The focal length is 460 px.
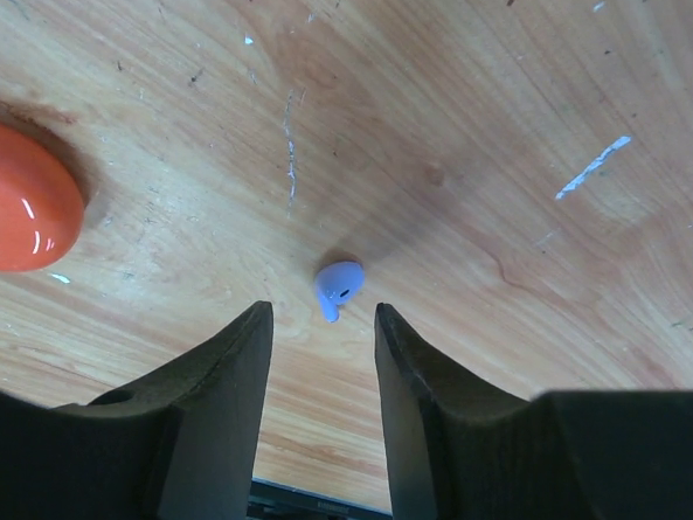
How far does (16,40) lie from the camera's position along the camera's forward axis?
0.348 feet

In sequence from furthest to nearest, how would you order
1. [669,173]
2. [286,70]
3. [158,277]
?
[158,277] > [669,173] > [286,70]

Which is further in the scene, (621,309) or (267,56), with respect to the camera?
(621,309)

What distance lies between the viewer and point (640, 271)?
0.172 metres

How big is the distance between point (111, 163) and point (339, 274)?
0.265 ft

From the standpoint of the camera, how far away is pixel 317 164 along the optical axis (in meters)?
0.134

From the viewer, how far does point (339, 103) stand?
12.0cm

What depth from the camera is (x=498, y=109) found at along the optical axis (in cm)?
12.2

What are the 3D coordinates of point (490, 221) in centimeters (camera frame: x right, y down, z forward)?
(4.8, -1.3, 15.2)

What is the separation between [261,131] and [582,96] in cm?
8.7

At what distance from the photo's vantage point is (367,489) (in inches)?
13.98

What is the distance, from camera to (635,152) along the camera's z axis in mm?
133

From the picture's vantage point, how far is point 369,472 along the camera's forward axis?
0.328 meters

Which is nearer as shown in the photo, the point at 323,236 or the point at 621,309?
the point at 323,236

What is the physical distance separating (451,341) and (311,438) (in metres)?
0.127

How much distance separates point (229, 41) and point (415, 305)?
0.118 metres

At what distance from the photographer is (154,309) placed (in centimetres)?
18.3

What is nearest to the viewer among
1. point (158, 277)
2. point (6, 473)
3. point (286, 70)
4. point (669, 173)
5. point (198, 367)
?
point (6, 473)

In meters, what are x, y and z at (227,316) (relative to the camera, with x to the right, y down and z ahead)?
(-0.049, 0.023, 0.187)

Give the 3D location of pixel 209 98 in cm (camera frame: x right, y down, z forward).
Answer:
(-3.6, -4.2, 11.8)

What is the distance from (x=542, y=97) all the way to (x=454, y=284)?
7.7 centimetres

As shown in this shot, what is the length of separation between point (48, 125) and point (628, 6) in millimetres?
149

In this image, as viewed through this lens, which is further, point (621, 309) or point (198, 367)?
point (621, 309)
